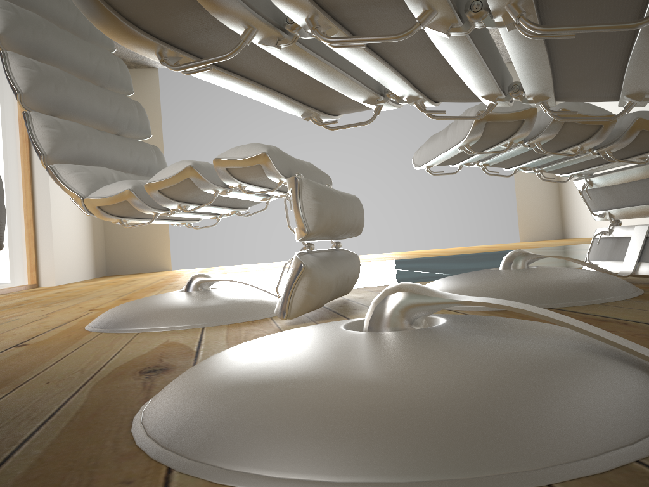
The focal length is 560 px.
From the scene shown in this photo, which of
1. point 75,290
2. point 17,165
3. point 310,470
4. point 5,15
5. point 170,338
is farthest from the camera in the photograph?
point 17,165

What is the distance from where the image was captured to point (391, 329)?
58 cm

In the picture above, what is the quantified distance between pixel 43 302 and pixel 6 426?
2.15 m

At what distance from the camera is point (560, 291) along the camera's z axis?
3.75 ft

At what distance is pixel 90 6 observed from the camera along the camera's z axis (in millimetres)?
458

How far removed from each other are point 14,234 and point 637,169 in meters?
4.10

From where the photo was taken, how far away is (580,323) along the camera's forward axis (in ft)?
1.77

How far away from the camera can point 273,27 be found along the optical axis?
49 centimetres

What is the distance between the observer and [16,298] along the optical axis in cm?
299

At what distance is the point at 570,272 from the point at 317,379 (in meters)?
0.98

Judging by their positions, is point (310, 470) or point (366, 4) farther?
point (366, 4)

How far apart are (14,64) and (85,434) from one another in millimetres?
1095

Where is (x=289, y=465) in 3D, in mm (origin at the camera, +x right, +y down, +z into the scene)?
(-23, 159, 375)

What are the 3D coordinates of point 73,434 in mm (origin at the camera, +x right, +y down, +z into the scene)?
(-232, 192, 520)

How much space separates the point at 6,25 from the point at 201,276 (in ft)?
2.48

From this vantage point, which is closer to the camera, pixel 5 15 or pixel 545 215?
pixel 5 15

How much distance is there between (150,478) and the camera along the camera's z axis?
15.8 inches

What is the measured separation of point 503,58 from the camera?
743 cm

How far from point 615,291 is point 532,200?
6.86 metres

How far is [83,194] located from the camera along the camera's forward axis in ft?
4.12

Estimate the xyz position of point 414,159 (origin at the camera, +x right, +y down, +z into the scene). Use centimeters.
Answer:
(26, -19, 163)

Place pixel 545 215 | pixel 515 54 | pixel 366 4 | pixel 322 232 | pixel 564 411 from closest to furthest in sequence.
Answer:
pixel 564 411
pixel 366 4
pixel 515 54
pixel 322 232
pixel 545 215

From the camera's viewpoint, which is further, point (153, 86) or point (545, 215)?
point (545, 215)
